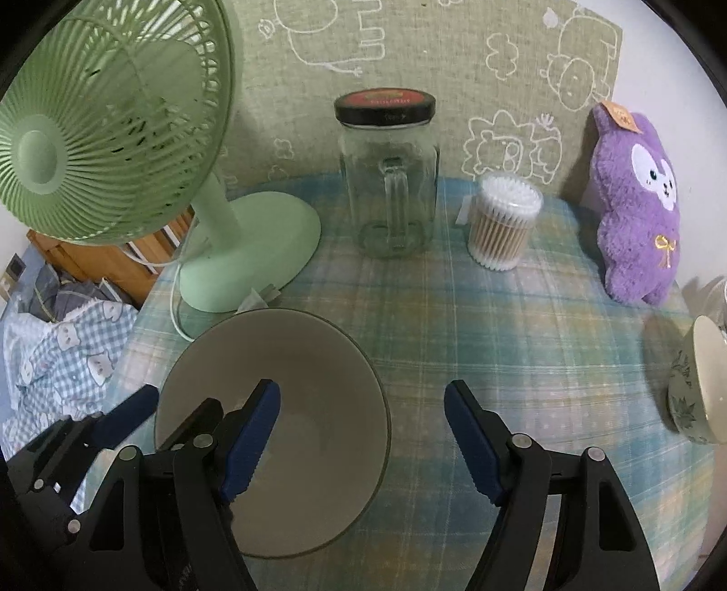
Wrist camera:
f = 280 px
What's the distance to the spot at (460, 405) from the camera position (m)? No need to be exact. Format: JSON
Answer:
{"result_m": 0.09}
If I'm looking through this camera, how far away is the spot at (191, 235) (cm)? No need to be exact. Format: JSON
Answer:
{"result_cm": 28}
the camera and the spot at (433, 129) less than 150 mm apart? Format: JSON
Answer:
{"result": false}
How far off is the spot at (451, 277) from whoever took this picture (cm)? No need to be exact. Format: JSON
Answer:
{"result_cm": 23}
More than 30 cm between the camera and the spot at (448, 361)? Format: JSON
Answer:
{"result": false}
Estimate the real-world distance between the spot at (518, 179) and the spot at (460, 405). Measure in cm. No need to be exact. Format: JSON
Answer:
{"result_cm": 20}
